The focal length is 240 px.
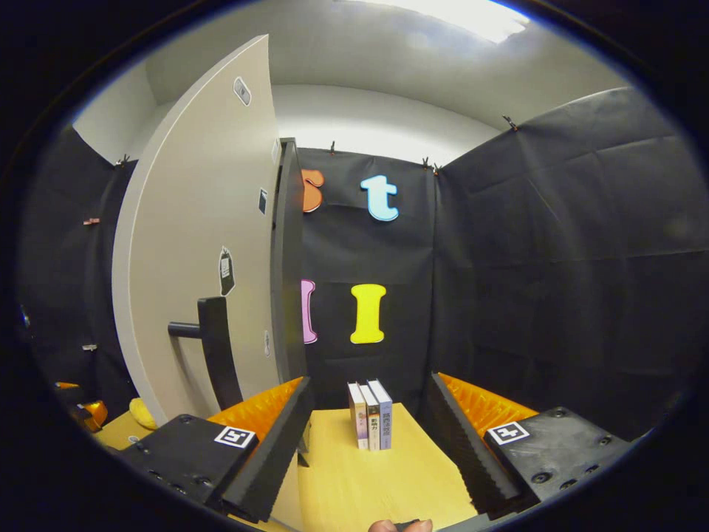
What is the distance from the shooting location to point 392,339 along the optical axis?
104.8 centimetres

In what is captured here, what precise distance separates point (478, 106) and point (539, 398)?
2269 millimetres

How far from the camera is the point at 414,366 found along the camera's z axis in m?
1.057

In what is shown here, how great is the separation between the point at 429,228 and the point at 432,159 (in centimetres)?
54.8

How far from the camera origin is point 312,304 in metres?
0.979

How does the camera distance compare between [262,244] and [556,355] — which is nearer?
[262,244]

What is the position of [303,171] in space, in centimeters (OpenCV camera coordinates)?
(-25.3, -51.8, 103.7)

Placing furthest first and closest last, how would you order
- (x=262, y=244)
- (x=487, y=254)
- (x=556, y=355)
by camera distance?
(x=487, y=254)
(x=556, y=355)
(x=262, y=244)

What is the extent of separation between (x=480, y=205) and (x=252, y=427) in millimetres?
1044

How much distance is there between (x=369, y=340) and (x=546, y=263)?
807 millimetres

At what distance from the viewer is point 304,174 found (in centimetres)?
103.5

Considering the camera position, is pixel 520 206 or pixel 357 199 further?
pixel 357 199

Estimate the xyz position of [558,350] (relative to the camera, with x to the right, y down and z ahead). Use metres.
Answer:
(0.584, 0.276, 0.446)

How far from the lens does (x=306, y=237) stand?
1.007 m

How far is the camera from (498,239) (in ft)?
2.489

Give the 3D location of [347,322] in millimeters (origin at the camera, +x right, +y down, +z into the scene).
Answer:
(-33, 281, 1008)

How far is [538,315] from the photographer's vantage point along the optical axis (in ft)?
1.810

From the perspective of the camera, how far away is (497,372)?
0.665 metres

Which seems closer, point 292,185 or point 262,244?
point 262,244

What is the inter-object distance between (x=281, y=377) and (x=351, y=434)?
450 mm

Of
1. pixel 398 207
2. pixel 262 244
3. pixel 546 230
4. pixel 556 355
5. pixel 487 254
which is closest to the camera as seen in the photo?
pixel 262 244

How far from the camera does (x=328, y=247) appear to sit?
102.6 centimetres

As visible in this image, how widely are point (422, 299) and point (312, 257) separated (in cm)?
57.4
